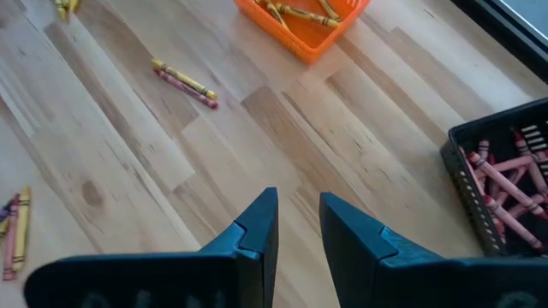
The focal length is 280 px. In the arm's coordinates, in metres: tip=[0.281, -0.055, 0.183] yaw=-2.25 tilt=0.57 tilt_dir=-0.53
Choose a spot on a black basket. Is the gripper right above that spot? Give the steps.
Black basket: at (502, 185)
Spot straight below the gripper: (305, 208)
Error right in the picture ≈ 0.192 m
Error up in the picture ≈ 0.023 m
Picture right, in the arm's axes = (cos(yaw), sin(yaw)) = (cos(-2.25), sin(-2.25)) = (-0.628, -0.778)
Picture up, in the arm's axes = (-sin(yaw), cos(yaw)) = (0.778, -0.628)
Move = error right × picture right + error up × picture up = 0.192 × (-0.628, -0.778) + 0.023 × (0.778, -0.628) = (-0.103, -0.164) m
Target = tip + move = (0.281, -0.055) + (-0.103, -0.164) = (0.178, -0.219) m
Length of the move = √((-0.103)² + (-0.164)²) = 0.194 m
Lined up (within 0.02 m)? 0.194 ≥ 0.02, so no
